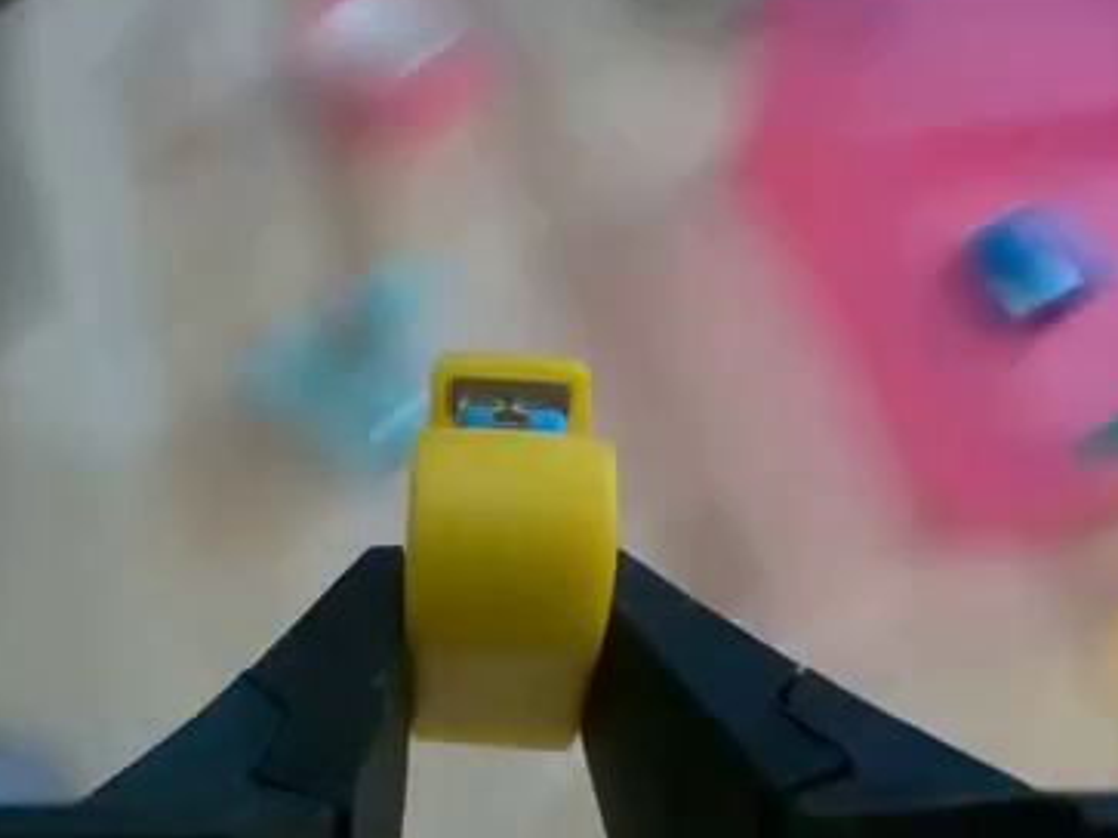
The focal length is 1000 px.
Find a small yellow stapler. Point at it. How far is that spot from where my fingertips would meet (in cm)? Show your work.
Where the fingertips would meet: pixel (511, 604), depth ~ 10.9 cm
Small yellow stapler: pixel (509, 546), depth ~ 8.5 cm
Ahead = object depth - fingertip depth = 8.5 - 10.9 = -2.4 cm
Right of the fingertips ~ -0.2 cm
Down from the fingertips ~ -0.9 cm
Distance = sqrt(ahead**2 + right**2 + down**2) = sqrt((-2.4)**2 + (-0.2)**2 + (-0.9)**2) = 2.6 cm
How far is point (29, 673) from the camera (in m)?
0.251
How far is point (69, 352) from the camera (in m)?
0.303
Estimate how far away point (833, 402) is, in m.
0.316
